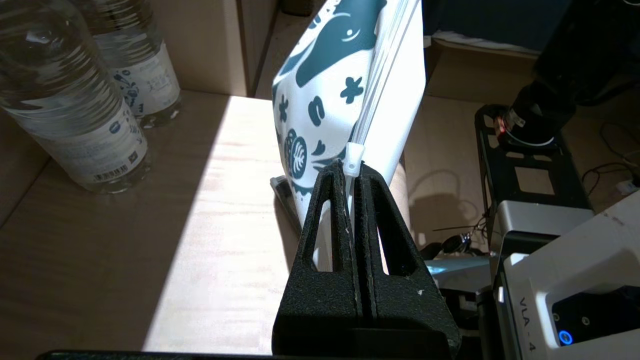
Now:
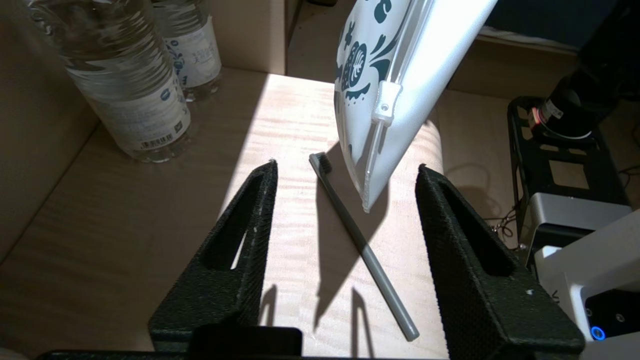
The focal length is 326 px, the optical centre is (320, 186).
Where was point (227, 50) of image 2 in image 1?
[187, 74]
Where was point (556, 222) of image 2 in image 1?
[523, 229]
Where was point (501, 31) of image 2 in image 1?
[471, 38]
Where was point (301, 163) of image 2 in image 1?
[262, 187]
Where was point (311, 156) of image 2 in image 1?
[271, 180]
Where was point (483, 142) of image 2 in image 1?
[460, 146]
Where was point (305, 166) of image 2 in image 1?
[266, 190]
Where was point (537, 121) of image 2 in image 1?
[502, 129]
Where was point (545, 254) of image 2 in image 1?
[513, 261]
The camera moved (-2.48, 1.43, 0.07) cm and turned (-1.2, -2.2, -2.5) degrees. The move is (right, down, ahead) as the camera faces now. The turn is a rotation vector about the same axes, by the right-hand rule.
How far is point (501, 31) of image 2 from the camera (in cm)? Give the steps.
Match in image 1: (471, 38)
Lens distortion: small
Corrected for the turn = (471, 38) rotated by (1.2, 2.2, 2.5) degrees = (495, 34)
Disparity in x = 495 − 501 = -6 px, too small to triangulate
Depth by eye ≈ 115.8 cm
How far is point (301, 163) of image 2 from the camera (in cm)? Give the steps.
Match in image 1: (262, 187)
Lens distortion: small
Corrected for the turn = (262, 187) rotated by (1.2, 2.2, 2.5) degrees = (275, 178)
Disparity in x = 275 − 301 = -26 px
Pixels from centre = 275 − 320 = -45 px
Depth = (focal length × move right − pixels from centre × move ahead) / disparity = (326 × (-2.48) − (-45) × 0.07) / (-26) = (-808.48 − (-3.15)) / (-26) = -805.33 / (-26) = 31.0 cm
